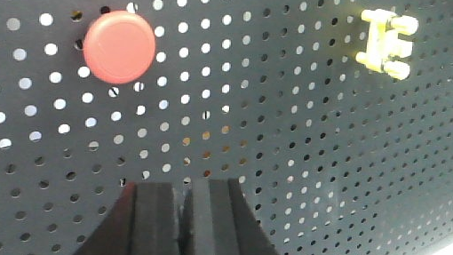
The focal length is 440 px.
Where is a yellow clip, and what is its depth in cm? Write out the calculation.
Position in the image: (386, 43)
Edge pixels: (380, 72), (391, 11)
Size in the image = sqrt((391 - 380)^2 + (72 - 11)^2) = 62 px
True size: about 4.3 cm
Distance from the camera = focal length * true size / size in the image = 440 * 4.3 / 62 = 30.5 cm
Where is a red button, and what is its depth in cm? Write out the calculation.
Position in the image: (118, 48)
Edge pixels: (119, 10), (119, 83)
Size in the image = 83 - 10 = 73 px
True size: about 3.8 cm
Distance from the camera = focal length * true size / size in the image = 440 * 3.8 / 73 = 22.9 cm
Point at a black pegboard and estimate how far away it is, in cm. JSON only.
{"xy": [280, 128], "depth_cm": 33.2}
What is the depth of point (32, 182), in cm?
25.3
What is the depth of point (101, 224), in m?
0.089
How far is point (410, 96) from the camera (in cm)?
39.9
